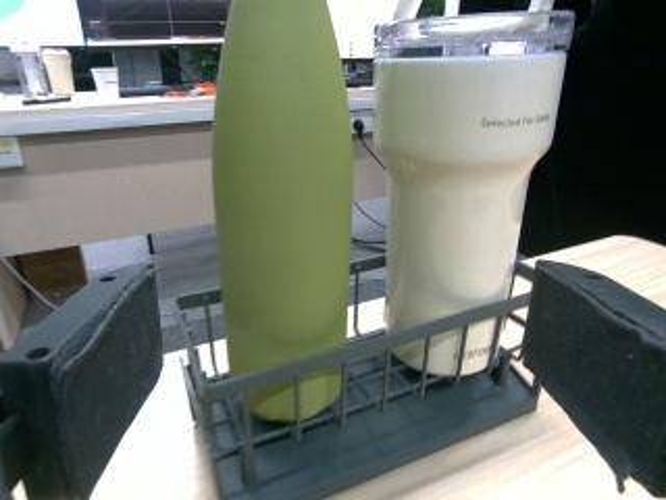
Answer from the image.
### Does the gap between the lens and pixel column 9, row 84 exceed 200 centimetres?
Yes

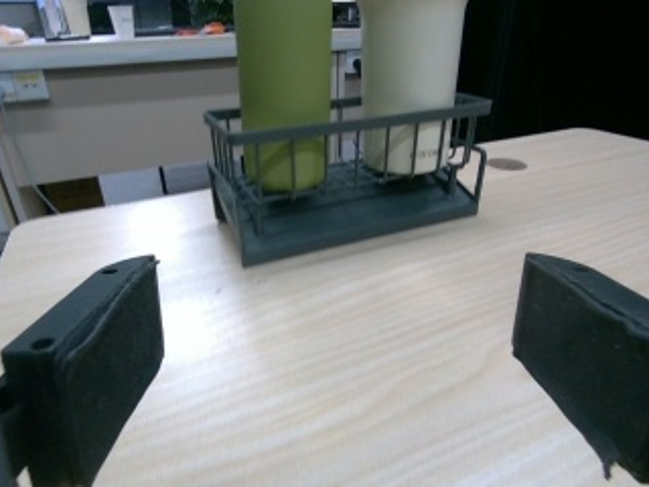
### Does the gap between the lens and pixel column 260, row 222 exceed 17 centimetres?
Yes

